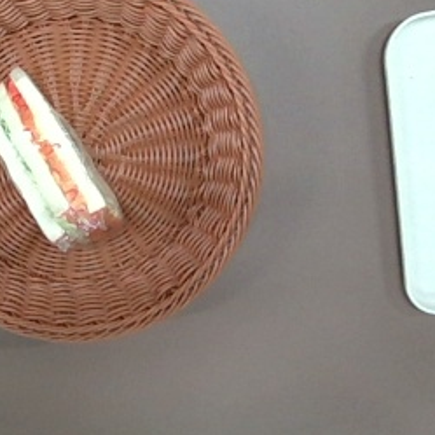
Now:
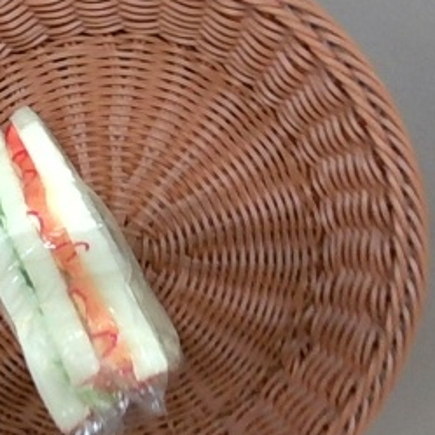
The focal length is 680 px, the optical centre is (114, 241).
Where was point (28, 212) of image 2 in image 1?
[24, 129]
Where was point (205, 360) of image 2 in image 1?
[139, 221]
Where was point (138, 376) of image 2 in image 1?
[90, 210]
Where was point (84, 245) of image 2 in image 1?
[57, 145]
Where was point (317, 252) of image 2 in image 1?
[204, 149]
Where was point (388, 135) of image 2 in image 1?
[234, 74]
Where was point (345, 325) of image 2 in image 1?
[221, 192]
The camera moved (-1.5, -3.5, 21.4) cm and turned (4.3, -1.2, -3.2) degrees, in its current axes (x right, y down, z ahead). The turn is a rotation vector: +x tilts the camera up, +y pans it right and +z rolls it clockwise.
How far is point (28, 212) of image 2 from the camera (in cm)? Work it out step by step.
Same point in image 1: (24, 129)
Lens distortion: small
With the camera's turn undone = (24, 129) rotated by (-4.3, 1.2, 3.2) degrees = (44, 177)
Parallax in y = 177 - 212 = -35 px
Pixels from centre = 177 - 241 = -64 px
Depth = (focal length * move down - pixels from centre * move ahead) / parallax = (680 * (-3.5) - (-64) * 21.4) / (-35) = (-2380 - (-1369.6)) / (-35) = -1010.4 / (-35) = 28.9 cm
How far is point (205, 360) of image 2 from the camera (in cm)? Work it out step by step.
Same point in image 1: (139, 221)
Lens distortion: small
With the camera's turn undone = (139, 221) rotated by (-4.3, 1.2, 3.2) degrees = (153, 274)
Parallax in y = 274 - 360 = -86 px
Pixels from centre = 274 - 241 = 33 px
Depth = (focal length * move down - pixels from centre * move ahead) / parallax = (680 * (-3.5) - 33 * 21.4) / (-86) = (-2380 - 706.2) / (-86) = -3086.2 / (-86) = 35.9 cm
